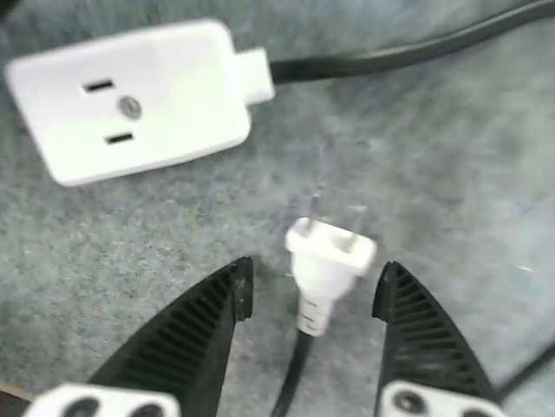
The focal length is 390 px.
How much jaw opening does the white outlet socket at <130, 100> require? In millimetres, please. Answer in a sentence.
The true width of the white outlet socket at <130, 100> is 29 millimetres.
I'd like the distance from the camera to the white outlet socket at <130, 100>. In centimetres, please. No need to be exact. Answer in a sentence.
The depth of the white outlet socket at <130, 100> is 9 centimetres.
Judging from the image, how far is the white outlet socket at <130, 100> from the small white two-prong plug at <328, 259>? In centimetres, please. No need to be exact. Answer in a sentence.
In the real scene, the white outlet socket at <130, 100> and the small white two-prong plug at <328, 259> are separated by 7 centimetres, point to point.
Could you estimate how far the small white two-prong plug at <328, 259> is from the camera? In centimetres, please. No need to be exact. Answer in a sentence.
The range from the camera to the small white two-prong plug at <328, 259> is 11 centimetres.
